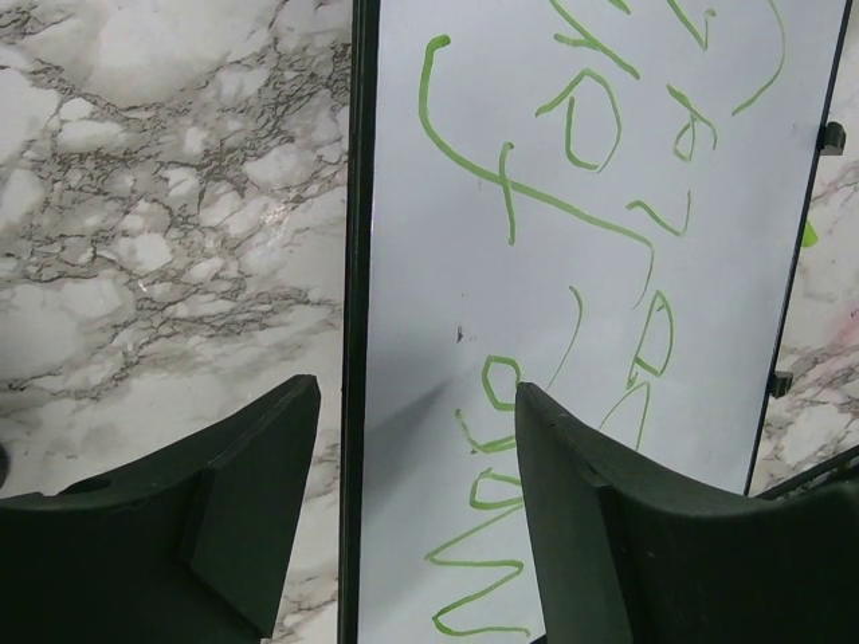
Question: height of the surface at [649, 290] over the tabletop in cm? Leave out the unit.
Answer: 10.3

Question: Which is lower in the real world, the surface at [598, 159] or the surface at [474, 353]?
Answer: surface at [598, 159]

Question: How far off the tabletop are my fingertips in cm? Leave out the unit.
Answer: 18.2

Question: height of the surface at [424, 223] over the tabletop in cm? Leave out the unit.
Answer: 16.1

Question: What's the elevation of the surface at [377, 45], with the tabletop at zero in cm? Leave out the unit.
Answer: 16.9

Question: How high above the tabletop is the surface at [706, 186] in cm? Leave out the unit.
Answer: 8.3

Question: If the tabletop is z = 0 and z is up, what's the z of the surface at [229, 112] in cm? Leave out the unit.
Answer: 0.0

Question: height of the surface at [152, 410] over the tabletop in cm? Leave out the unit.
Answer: 0.0

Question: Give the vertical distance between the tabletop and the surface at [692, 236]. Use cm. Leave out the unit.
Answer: 8.7

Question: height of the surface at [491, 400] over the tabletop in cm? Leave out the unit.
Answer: 14.8

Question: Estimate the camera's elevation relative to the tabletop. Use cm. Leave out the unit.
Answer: 32.1

